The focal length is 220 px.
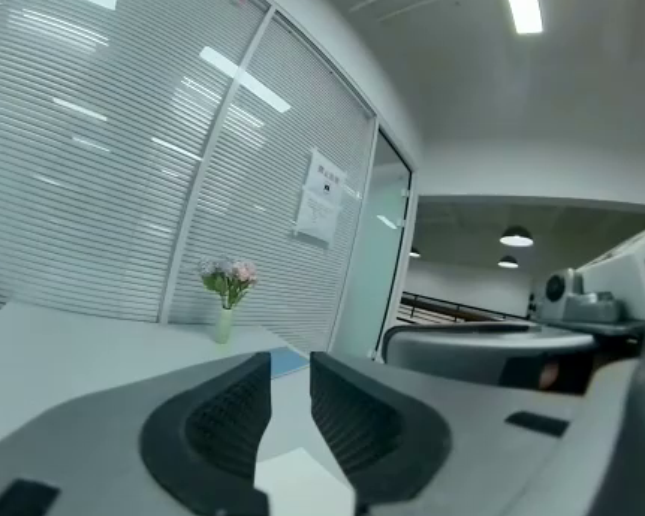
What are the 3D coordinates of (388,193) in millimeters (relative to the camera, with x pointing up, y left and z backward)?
(578, -609, -1986)

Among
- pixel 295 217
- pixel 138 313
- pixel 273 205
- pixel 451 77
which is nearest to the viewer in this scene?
pixel 138 313

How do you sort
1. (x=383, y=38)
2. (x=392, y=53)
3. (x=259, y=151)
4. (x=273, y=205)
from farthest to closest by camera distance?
(x=392, y=53) → (x=383, y=38) → (x=273, y=205) → (x=259, y=151)

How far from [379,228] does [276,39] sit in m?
1.550

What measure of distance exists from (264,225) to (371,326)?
1538 millimetres

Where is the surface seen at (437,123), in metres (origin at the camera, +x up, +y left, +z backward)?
(1.601, -1.453, -2.363)

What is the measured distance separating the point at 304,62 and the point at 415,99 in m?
1.840

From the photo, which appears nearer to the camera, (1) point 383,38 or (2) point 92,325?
(2) point 92,325

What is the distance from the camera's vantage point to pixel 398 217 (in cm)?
220.2

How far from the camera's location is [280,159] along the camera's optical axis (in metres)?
0.998

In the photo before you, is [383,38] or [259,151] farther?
[383,38]

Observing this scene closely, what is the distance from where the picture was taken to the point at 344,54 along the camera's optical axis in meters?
1.256

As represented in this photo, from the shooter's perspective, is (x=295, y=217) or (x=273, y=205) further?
(x=295, y=217)

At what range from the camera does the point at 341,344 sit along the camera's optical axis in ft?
5.821

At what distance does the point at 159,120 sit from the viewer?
1.874ft

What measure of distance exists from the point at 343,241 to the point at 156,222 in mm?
1080

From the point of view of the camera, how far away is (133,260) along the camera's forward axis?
599 mm

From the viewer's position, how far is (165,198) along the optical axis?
649mm

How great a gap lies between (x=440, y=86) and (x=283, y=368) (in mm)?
3239

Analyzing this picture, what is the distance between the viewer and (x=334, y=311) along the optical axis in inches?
58.29

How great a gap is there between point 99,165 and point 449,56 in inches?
120.68

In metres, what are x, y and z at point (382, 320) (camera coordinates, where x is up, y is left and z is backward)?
(-0.623, -0.596, -2.202)

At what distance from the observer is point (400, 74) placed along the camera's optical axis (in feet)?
6.283
